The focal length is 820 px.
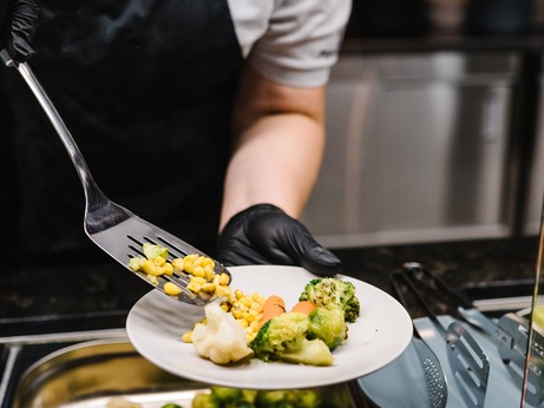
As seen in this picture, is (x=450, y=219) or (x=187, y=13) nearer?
(x=187, y=13)

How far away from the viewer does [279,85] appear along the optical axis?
1.72 metres

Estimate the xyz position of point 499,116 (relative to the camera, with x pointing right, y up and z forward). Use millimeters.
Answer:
(1040, 402, 3703)

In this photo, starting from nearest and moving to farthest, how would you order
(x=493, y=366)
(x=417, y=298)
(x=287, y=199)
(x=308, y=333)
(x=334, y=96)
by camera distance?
(x=308, y=333)
(x=493, y=366)
(x=417, y=298)
(x=287, y=199)
(x=334, y=96)

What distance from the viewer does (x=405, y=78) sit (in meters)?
3.60

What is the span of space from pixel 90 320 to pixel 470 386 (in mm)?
676

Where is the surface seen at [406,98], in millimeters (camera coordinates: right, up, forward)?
(598, 470, 3628)

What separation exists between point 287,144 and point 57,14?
1.64 feet

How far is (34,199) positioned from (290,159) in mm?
588

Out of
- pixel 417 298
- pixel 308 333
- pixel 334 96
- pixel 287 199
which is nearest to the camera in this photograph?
pixel 308 333

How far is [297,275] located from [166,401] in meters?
0.38

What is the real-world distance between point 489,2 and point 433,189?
0.92m

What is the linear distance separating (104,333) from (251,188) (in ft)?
1.21

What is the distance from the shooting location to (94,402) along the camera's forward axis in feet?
4.31

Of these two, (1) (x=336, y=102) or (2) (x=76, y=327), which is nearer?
(2) (x=76, y=327)

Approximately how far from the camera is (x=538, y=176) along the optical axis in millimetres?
3796

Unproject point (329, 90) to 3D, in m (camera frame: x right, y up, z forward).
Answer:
(0.25, 0.49, 3.53)

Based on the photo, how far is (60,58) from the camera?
5.28 ft

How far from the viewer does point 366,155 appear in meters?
3.71

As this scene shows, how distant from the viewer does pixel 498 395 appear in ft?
3.34

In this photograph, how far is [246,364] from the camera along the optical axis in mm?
885

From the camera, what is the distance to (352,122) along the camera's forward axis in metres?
3.62

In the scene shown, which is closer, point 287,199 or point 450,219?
point 287,199
